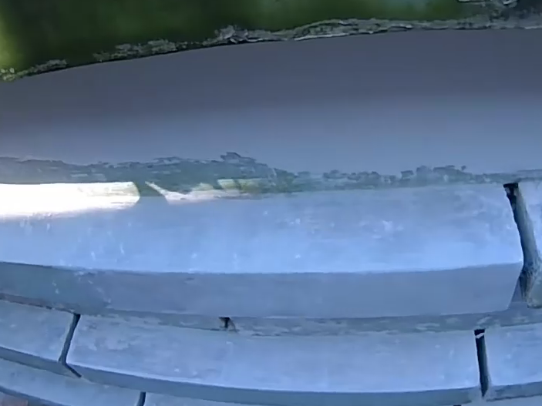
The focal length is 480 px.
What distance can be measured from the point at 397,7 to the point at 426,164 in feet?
0.702

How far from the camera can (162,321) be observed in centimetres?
68.3

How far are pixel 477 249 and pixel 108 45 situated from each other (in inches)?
11.51

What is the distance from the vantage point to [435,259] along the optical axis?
346 millimetres

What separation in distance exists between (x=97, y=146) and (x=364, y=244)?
26.0 cm

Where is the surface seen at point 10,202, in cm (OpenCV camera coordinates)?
(-31.4, 0.6, 50.6)

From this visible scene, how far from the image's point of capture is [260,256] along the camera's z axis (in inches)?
15.10

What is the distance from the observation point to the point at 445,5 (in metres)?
0.177

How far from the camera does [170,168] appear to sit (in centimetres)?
42.5

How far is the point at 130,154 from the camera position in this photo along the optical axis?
42.5 cm

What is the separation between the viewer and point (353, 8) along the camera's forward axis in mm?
188

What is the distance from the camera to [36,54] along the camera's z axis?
23.3cm

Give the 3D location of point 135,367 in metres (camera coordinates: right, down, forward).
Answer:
(-0.201, 0.239, 0.640)

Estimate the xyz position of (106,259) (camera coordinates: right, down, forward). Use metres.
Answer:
(-0.152, 0.054, 0.418)

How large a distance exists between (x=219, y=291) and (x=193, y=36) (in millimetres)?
247

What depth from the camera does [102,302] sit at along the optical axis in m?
0.456
